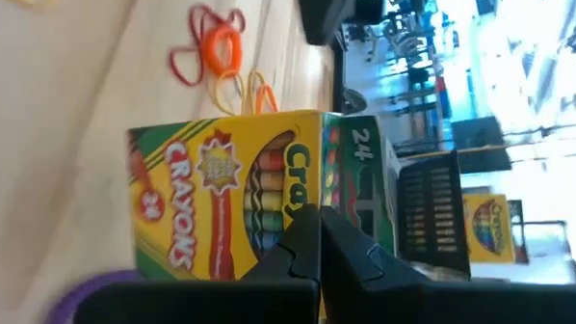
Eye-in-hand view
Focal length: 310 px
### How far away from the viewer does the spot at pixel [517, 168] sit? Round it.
Around 3.3 m.

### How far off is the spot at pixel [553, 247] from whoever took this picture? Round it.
Around 3.1 m.

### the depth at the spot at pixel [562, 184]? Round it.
Around 3.2 m.

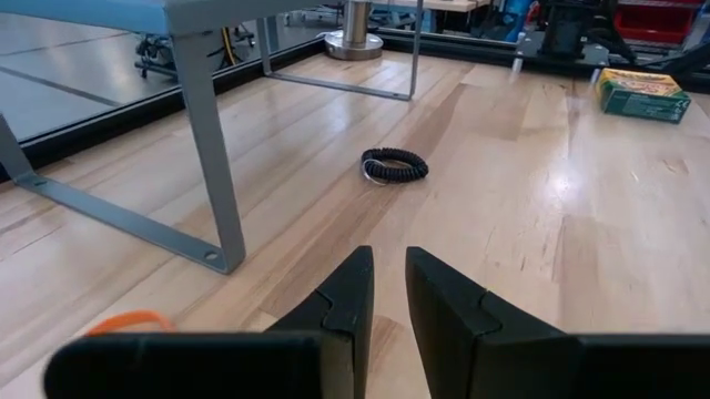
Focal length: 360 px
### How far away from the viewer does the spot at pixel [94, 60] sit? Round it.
Around 3.5 m.

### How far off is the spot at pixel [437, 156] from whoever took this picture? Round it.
Around 0.3 m.

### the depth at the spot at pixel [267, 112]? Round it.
Around 0.4 m.

